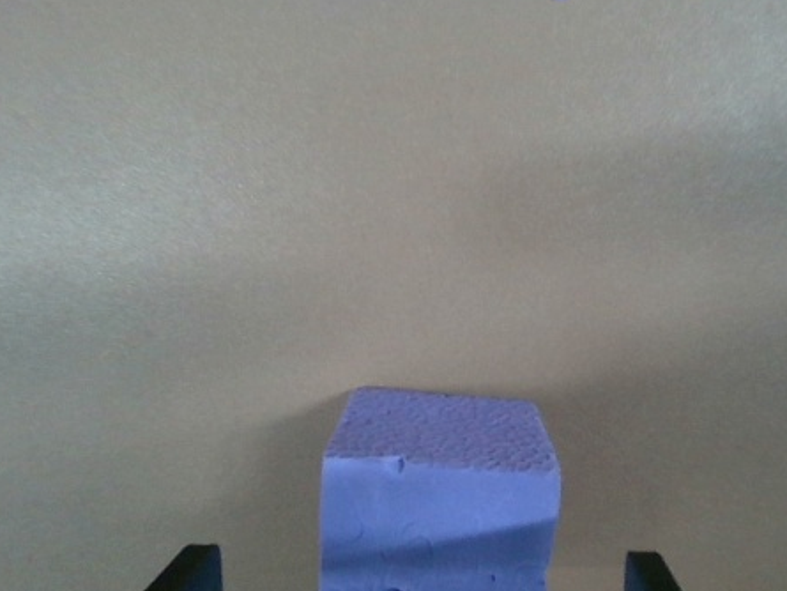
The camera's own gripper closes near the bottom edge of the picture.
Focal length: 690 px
The separation between the fingertips and the purple block @ (439, 501) measures 2 cm.
